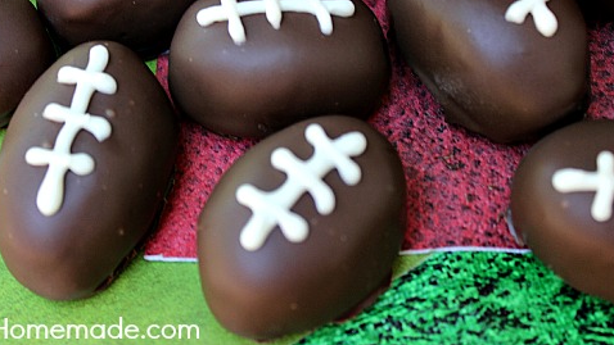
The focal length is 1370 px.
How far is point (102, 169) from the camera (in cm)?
23.3
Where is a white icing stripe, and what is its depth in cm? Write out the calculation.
Position in the image: (72, 128)
Edge pixels: (43, 213), (102, 45)
Size in pixels = √((102 − 43)² + (213 − 45)²) = 178 px
Actual size ≈ 3.1 cm
Distance = focal length × actual size / size in pixels = 1370 × 3.1 / 178 = 23.9 cm
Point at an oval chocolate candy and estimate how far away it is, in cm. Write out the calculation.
Position in the image: (81, 171)
Edge pixels: (40, 294), (122, 48)
Size in pixels = √((122 − 40)² + (294 − 48)²) = 259 px
Actual size ≈ 4.5 cm
Distance = focal length × actual size / size in pixels = 1370 × 4.5 / 259 = 23.8 cm
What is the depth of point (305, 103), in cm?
24.3
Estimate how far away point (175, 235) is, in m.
0.248
